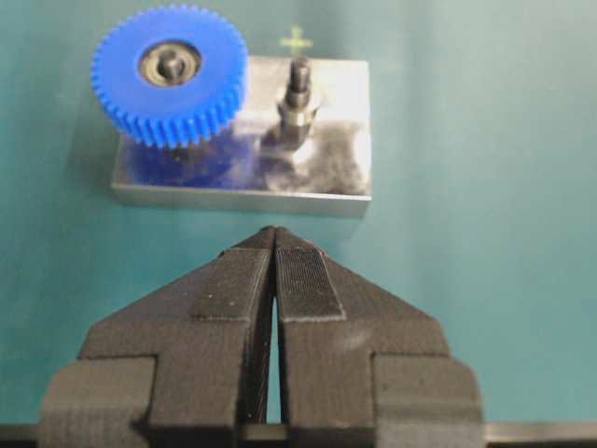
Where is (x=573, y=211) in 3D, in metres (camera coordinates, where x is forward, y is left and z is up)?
(0.328, -0.158, 0.005)

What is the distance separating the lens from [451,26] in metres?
0.384

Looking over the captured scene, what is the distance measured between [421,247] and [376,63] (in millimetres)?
125

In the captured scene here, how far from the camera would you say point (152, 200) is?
0.317 m

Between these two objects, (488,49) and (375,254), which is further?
(488,49)

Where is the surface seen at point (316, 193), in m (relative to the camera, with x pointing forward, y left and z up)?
(0.309, -0.015, 0.014)

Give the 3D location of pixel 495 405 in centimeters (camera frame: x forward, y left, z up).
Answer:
(28.2, -9.9, -8.8)

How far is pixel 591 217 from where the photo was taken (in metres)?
0.327

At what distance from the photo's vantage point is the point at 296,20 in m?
0.382

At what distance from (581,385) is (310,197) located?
162mm

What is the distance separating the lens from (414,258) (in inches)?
12.35

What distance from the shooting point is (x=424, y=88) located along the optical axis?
362 mm

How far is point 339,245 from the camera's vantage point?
1.035ft

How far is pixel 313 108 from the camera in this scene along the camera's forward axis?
314 millimetres

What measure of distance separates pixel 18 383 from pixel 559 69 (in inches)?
14.03

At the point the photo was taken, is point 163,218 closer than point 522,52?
Yes

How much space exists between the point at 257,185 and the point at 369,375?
24.1 centimetres

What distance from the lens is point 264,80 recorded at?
0.340m

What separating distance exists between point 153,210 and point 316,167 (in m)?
0.091

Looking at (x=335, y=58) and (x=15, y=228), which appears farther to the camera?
(x=335, y=58)

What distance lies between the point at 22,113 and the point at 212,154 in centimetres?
12.2
